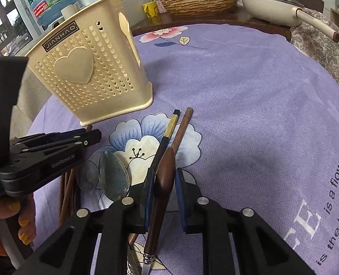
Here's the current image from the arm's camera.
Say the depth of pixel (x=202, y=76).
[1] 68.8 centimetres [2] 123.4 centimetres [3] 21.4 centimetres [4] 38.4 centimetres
[3]
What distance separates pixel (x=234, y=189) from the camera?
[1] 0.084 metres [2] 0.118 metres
[2]
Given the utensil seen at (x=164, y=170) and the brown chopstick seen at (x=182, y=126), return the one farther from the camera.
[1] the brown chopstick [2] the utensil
[1]
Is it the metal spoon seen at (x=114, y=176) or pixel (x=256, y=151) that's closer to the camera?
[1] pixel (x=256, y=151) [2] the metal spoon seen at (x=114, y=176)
[1]
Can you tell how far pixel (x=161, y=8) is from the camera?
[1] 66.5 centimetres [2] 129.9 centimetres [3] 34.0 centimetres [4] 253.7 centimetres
[1]
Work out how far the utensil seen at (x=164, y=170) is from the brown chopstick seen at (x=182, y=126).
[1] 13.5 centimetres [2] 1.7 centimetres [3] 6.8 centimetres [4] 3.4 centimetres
[3]
